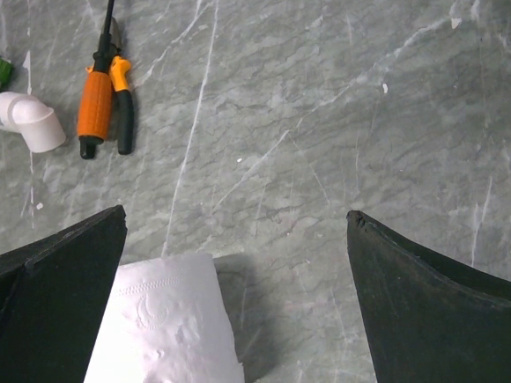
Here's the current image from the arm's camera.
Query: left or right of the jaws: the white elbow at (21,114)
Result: left
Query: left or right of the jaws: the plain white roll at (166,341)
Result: left
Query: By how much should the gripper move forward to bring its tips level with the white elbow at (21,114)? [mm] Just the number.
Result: 172
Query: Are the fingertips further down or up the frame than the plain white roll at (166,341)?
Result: up
